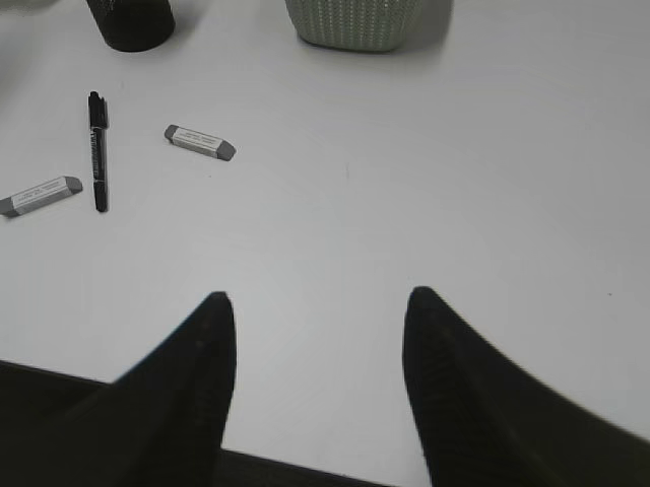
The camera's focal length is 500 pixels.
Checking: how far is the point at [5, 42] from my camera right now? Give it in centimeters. Approx. 54.3 centimeters
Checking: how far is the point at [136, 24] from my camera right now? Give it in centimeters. Approx. 50.9 centimeters
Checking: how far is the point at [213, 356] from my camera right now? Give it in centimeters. Approx. 9.8 centimeters
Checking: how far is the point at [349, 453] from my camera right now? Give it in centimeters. Approx. 32.2 centimeters
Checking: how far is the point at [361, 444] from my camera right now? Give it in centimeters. Approx. 32.4 centimeters
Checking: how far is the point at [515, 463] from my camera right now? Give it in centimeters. Approx. 6.1 centimeters
